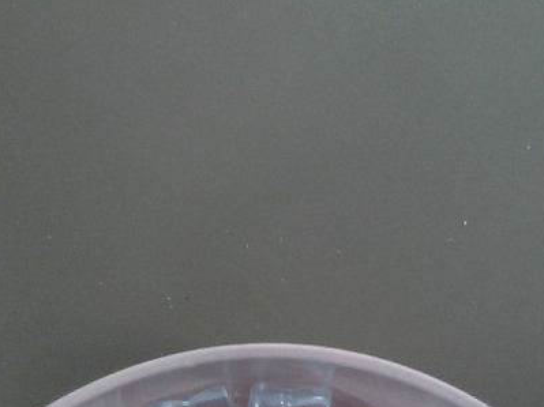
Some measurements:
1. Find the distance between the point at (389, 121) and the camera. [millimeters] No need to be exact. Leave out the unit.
262
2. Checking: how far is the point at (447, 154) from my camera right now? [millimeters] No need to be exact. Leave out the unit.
257
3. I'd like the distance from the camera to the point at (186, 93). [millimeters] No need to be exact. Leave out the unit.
268
